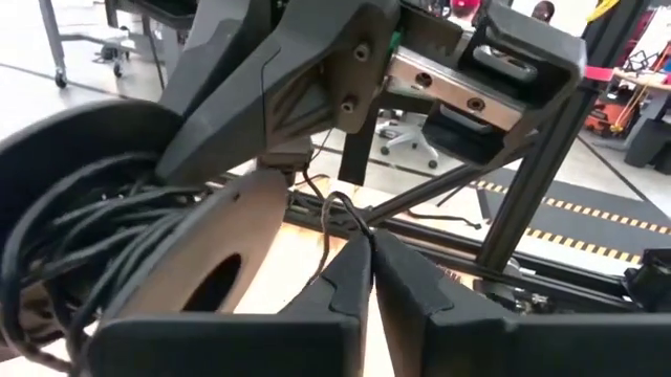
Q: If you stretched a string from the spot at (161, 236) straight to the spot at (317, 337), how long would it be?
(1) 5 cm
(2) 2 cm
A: 1
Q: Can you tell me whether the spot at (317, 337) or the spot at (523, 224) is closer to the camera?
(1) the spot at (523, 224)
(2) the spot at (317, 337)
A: 2
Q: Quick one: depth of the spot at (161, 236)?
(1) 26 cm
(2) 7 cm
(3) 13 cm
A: 2
